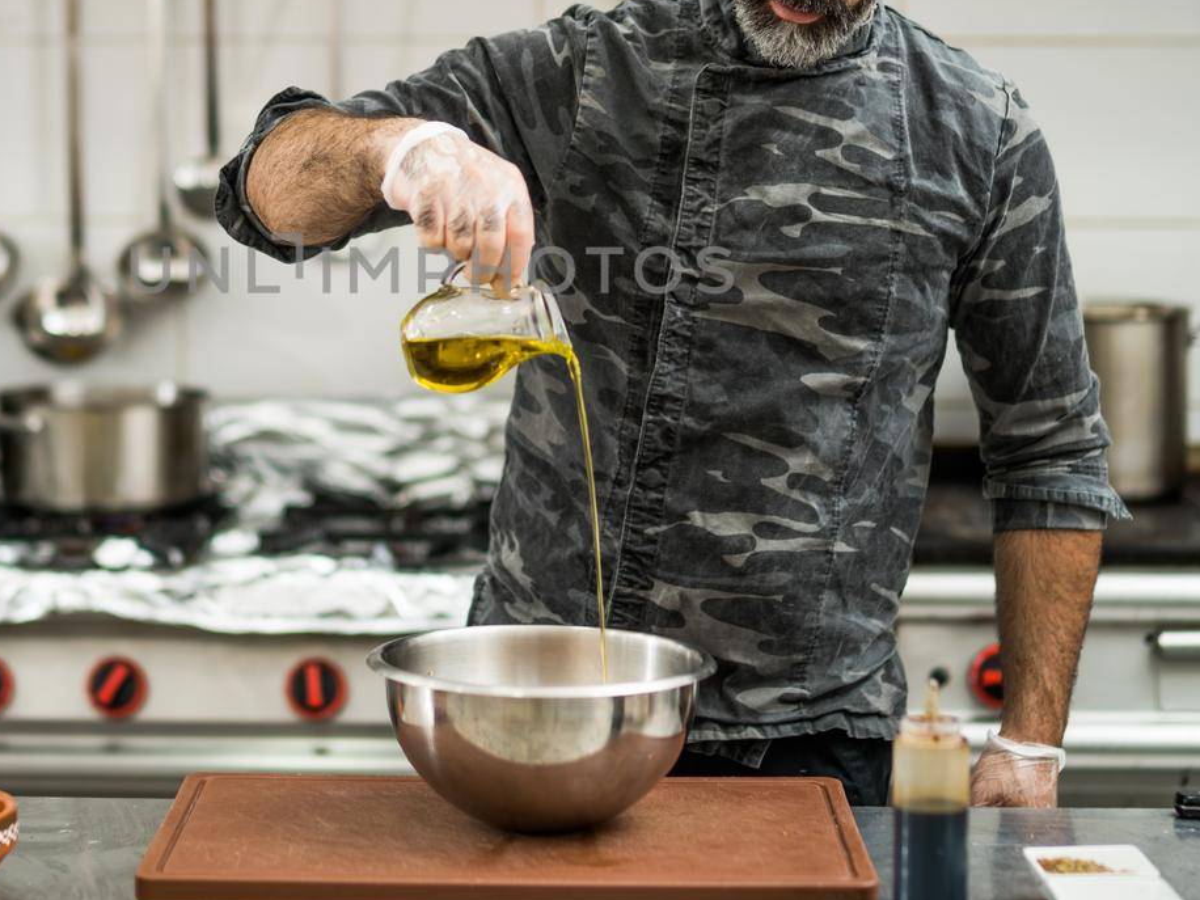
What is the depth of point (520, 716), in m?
1.326
